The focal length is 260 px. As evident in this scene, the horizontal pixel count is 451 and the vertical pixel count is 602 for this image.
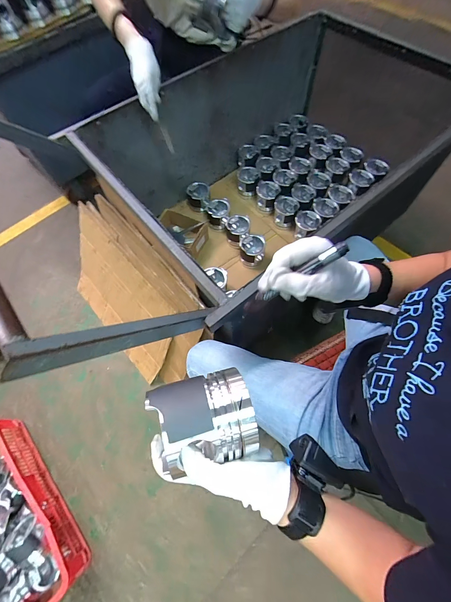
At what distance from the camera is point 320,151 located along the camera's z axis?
1185 millimetres

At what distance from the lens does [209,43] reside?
35.30 inches

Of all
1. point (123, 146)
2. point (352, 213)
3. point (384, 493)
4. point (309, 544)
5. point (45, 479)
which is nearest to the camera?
point (309, 544)

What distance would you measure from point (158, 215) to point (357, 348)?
0.986 meters

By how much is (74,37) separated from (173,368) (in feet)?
3.839

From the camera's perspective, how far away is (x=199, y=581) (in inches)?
32.70

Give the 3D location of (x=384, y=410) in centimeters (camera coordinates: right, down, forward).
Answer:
(16.1, 11.1, 26.5)

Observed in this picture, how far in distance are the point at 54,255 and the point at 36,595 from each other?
129.1 cm

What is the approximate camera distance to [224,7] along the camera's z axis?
2.152ft

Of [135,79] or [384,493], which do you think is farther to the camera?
[135,79]

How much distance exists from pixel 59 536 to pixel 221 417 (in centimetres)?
98.4

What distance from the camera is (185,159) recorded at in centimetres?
105.8

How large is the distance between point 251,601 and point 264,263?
3.650ft

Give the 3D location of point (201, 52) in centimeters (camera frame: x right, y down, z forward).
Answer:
(-8.6, -88.8, 93.7)

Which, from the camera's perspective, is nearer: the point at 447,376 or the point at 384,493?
the point at 447,376

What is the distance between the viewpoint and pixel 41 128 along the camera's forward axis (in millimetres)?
1124

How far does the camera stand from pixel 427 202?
1.101 m

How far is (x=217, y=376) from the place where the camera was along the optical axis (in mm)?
318

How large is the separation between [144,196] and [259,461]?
1.030 meters

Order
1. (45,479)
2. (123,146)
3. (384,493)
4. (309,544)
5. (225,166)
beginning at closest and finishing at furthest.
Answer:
(309,544) → (384,493) → (123,146) → (45,479) → (225,166)

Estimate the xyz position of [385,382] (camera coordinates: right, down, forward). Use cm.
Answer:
(16.9, 8.6, 27.6)

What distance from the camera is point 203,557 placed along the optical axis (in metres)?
0.871

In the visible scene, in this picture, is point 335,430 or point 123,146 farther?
point 123,146
